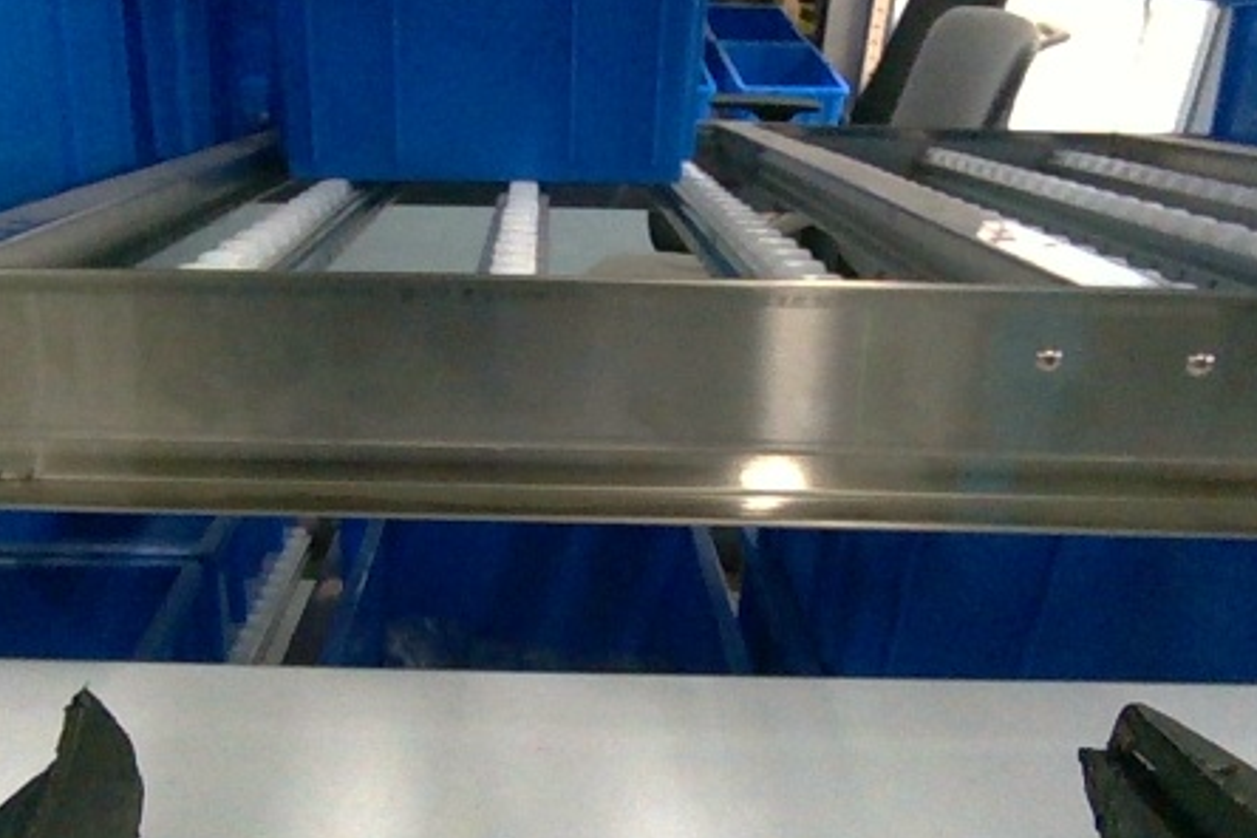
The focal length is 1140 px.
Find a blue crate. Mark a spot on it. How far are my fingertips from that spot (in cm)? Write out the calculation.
Where the fingertips would meet: at (617, 756), depth ≈ 10.0 cm
Blue crate: at (431, 58), depth ≈ 85.2 cm
Forward = object depth − fingertip depth = 85.2 − 10.0 = 75.2 cm
Right of the fingertips ≈ -7.4 cm
Down from the fingertips ≈ -35.4 cm
Straight-line distance = √(forward² + right² + down²) = √(75.2² + (-7.4)² + (-35.4)²) = 83.4 cm
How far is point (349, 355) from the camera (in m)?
0.433
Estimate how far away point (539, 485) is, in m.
0.455
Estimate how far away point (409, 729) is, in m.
0.475
